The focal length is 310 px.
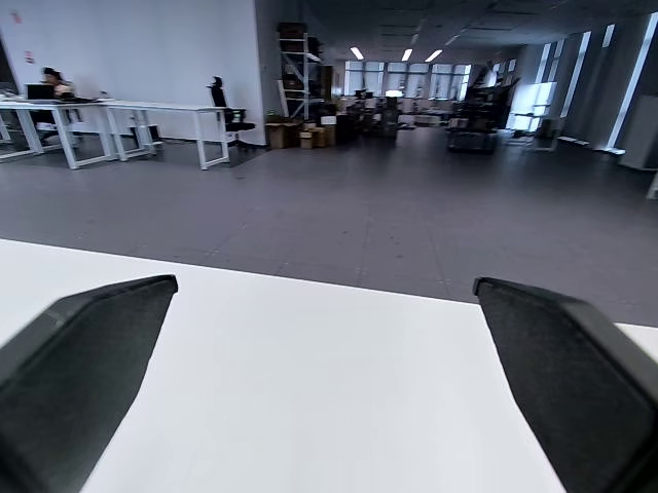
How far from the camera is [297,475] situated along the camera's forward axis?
21.5 centimetres

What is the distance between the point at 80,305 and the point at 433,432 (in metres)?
0.257

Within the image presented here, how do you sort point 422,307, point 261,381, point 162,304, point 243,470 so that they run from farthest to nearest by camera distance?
point 422,307 > point 261,381 > point 243,470 > point 162,304

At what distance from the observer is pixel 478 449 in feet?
0.773

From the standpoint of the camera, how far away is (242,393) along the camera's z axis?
0.267 meters

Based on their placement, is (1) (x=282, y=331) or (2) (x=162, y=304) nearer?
(2) (x=162, y=304)

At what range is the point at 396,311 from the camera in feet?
1.222

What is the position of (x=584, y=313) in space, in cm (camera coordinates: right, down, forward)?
(5.2, 1.0, 6.3)

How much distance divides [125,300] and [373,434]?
222mm

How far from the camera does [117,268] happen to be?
0.426m

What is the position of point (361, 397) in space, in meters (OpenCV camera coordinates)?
(0.028, 0.116, 0.270)

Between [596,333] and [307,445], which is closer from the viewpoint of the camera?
[596,333]

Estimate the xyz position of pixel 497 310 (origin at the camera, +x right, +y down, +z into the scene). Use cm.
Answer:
(4.8, 1.3, 9.0)

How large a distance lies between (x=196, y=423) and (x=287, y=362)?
9.0 cm

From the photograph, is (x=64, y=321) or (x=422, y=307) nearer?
(x=64, y=321)

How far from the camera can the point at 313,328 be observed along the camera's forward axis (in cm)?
34.2

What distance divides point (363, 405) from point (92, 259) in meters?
0.429

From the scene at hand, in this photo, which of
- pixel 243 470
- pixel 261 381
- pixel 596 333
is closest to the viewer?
pixel 596 333

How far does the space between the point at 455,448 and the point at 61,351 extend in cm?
26.0

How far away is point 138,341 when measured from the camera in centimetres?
8.4

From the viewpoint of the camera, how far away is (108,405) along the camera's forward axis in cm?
7.2

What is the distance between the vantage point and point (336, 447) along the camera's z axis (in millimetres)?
233

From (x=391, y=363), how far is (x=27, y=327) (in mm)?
286
